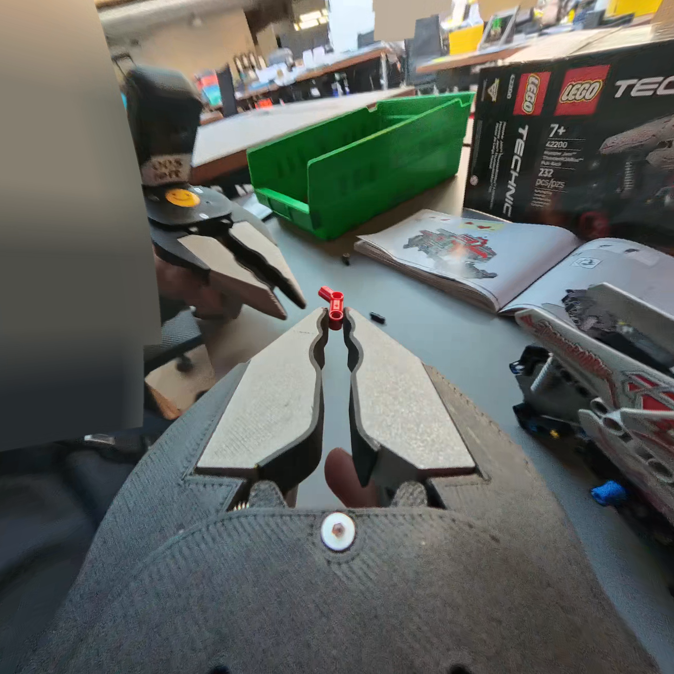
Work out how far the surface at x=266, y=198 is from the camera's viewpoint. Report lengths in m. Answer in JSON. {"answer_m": 0.450}
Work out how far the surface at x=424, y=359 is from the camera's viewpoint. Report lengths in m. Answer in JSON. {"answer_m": 0.222}
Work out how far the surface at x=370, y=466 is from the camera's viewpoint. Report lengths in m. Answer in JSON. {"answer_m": 0.072}
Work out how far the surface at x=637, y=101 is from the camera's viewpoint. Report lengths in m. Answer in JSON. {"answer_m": 0.206}
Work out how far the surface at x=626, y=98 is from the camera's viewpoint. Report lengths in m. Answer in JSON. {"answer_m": 0.209}
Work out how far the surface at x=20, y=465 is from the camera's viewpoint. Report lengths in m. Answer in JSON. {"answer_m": 0.146}
